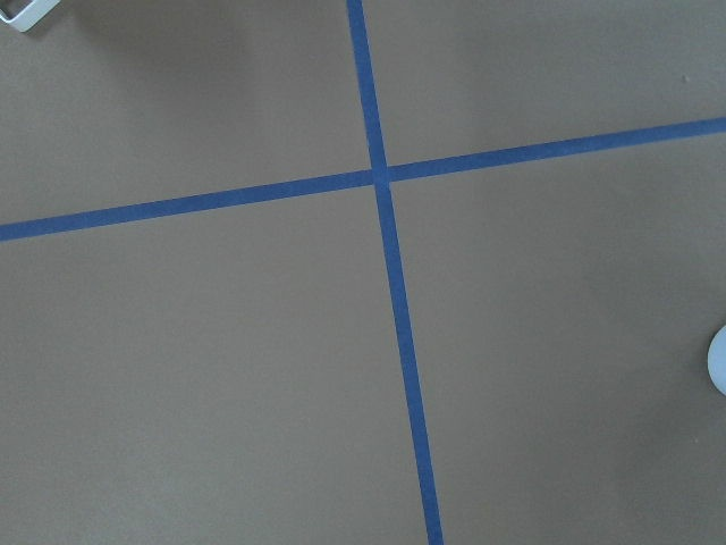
distance from pixel x=124, y=412 to pixel x=490, y=225 (cm) ... 26.8
distance camera to pixel x=556, y=107 (cm) ... 34.0
pixel x=490, y=225 distance from viewpoint (cm) ... 34.4
